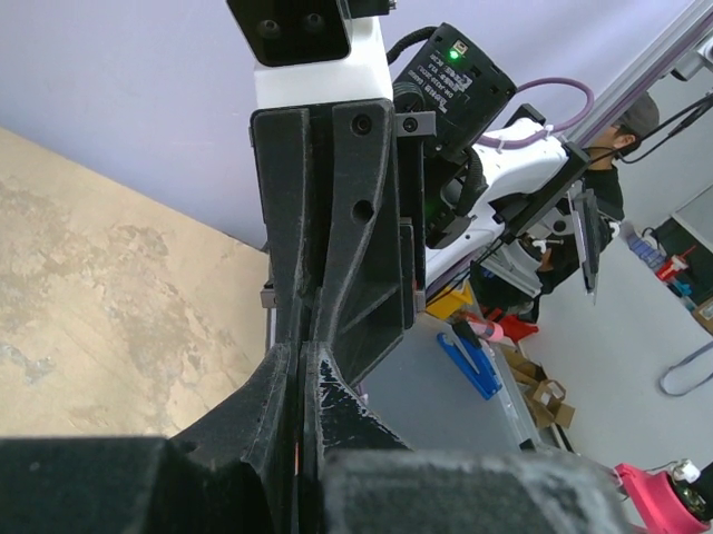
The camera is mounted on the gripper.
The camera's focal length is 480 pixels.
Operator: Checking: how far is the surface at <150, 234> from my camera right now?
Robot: Around 66.8 centimeters
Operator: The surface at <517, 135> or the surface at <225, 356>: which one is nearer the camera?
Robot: The surface at <517, 135>
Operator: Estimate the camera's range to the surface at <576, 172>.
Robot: Around 51.1 centimeters
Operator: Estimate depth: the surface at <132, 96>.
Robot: Around 66.7 centimeters
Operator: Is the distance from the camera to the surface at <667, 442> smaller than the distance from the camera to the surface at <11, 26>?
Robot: No
